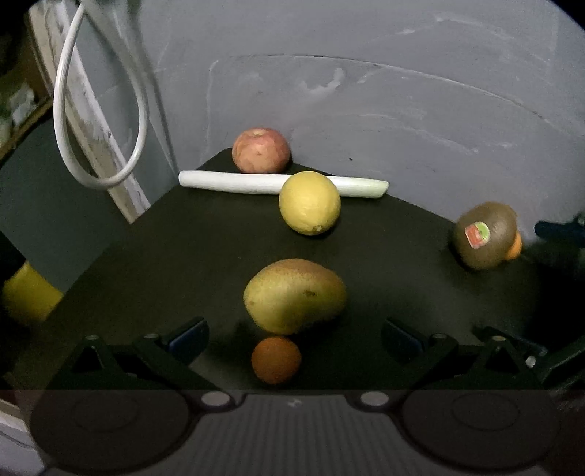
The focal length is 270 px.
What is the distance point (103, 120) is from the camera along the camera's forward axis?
38.5 centimetres

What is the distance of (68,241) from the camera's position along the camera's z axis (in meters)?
0.714

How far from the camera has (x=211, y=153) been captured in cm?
43.7

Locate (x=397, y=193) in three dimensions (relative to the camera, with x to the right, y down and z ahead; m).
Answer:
(0.111, -0.066, 0.280)

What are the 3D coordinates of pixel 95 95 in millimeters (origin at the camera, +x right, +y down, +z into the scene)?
(-378, -298, 340)

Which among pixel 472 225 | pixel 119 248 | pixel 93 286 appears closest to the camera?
pixel 472 225

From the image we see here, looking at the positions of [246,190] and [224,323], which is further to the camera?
[246,190]

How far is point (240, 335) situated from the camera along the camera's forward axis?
0.204 meters

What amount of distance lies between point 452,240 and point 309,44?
0.781ft

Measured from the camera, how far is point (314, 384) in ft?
0.577

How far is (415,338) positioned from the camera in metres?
0.106

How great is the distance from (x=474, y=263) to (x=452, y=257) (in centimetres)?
3.3

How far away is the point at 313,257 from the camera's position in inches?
9.58

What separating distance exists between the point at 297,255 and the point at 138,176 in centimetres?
47.8

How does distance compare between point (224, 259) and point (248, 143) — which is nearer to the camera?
point (224, 259)

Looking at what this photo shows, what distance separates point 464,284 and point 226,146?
0.381 m

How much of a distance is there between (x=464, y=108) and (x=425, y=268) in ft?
0.478

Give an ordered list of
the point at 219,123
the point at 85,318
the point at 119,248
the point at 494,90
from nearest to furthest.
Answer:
the point at 494,90
the point at 85,318
the point at 119,248
the point at 219,123

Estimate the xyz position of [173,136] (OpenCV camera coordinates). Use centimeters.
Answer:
(-24.6, -23.3, 46.8)

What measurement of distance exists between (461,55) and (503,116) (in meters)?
0.058

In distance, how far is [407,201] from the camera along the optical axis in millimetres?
279

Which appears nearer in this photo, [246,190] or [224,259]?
[224,259]

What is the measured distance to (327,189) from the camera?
0.745 feet
